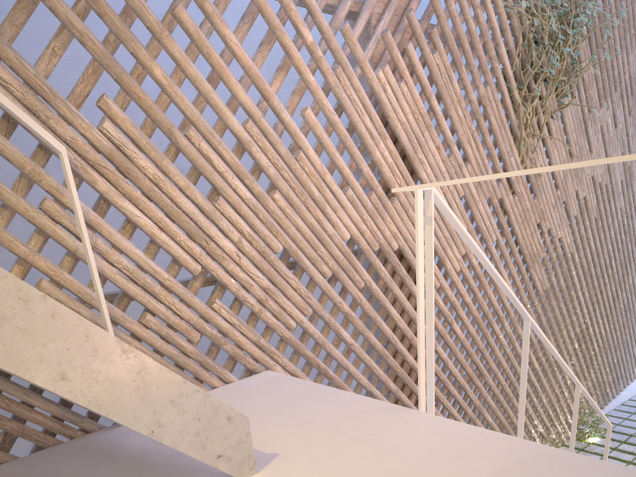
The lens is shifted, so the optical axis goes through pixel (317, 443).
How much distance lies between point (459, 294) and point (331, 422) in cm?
158

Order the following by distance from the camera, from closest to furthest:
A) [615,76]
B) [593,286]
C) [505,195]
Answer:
[505,195] → [615,76] → [593,286]

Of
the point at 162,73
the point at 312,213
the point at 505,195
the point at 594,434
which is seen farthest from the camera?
the point at 594,434

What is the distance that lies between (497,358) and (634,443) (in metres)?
1.82

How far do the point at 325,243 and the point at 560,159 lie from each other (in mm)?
1998

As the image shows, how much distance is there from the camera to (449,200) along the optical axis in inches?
87.0

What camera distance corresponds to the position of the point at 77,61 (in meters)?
2.47

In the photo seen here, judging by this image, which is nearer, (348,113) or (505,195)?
(348,113)

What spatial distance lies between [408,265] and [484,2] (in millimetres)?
1077

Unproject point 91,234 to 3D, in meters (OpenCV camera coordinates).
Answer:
(-0.53, -0.49, 1.20)

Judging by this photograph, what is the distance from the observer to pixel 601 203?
3.48 metres

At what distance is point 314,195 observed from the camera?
166 centimetres

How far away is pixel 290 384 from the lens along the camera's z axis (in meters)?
1.51

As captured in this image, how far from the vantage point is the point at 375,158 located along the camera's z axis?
183 centimetres

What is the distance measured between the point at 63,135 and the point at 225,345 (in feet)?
2.07

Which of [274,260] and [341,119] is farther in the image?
[341,119]

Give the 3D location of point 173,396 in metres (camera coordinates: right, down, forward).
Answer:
(-0.23, -0.08, 0.83)

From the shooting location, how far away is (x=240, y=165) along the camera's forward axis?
4.73ft

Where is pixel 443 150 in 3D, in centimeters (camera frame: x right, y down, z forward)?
(51, -120, 209)

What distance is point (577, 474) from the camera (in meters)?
0.87

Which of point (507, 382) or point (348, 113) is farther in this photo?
point (507, 382)

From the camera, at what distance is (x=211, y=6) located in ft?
4.21

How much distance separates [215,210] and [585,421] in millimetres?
3645
